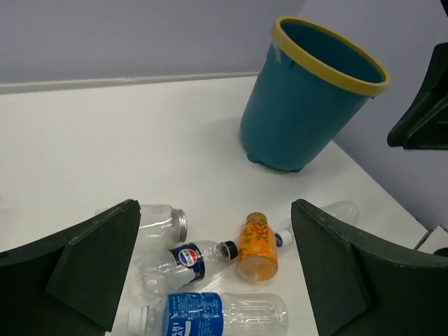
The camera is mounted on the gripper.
If someone looks at a mirrored copy of this photo, which side, right or left, should they search for the bin near x=301, y=112? Answer in JSON.
=> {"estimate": "left"}
With pixel x increasing to the right, is the bin near x=301, y=112's x-coordinate minus the image centre's x positive or negative? Answer in JSON.
=> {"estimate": "positive"}
